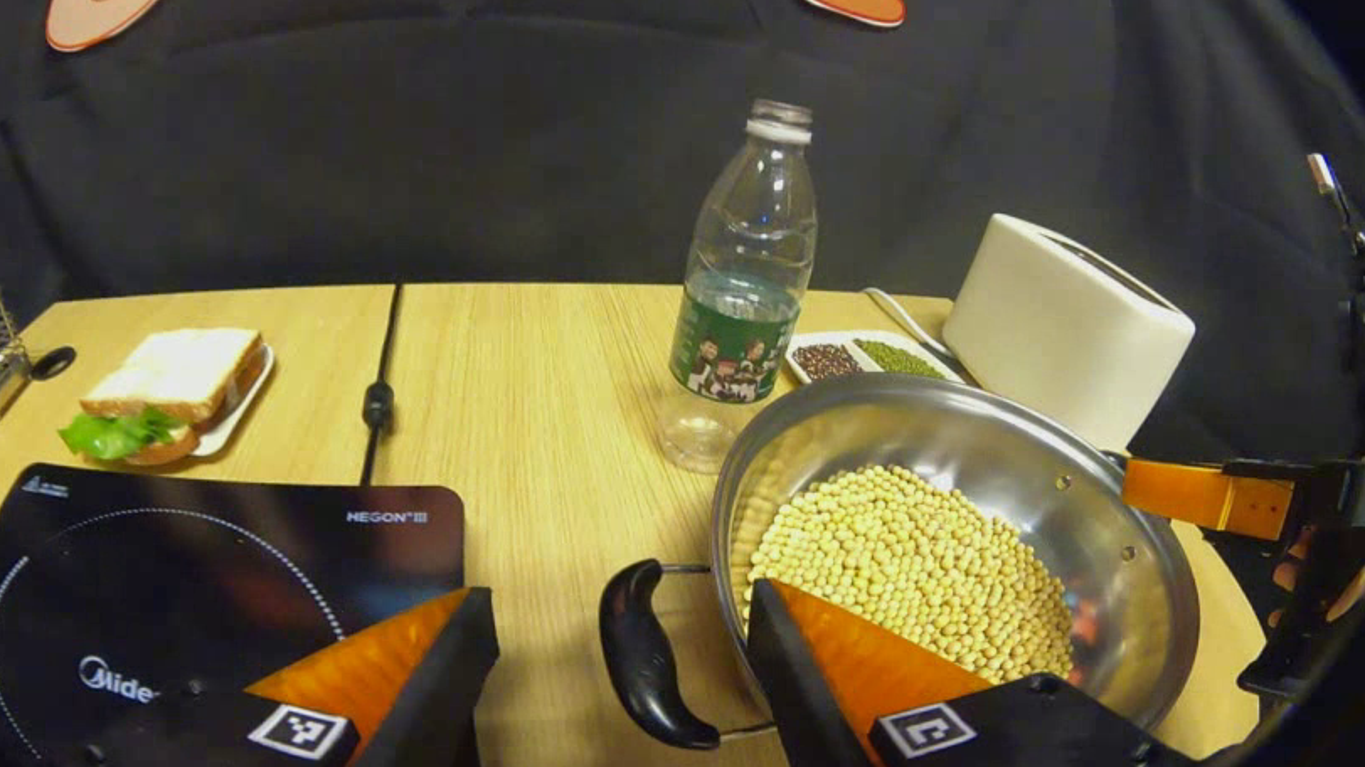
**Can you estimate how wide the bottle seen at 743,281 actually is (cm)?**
Looks like 5.9 cm.

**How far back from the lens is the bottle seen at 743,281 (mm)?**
246 mm or so.

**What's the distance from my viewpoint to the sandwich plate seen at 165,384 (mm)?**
It's roughly 256 mm from the lens.

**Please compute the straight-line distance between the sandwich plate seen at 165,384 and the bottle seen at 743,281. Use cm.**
approx 35.0 cm

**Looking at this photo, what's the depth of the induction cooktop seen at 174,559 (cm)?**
About 15.7 cm from the camera.

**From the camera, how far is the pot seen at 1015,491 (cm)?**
I'd estimate 25.9 cm.

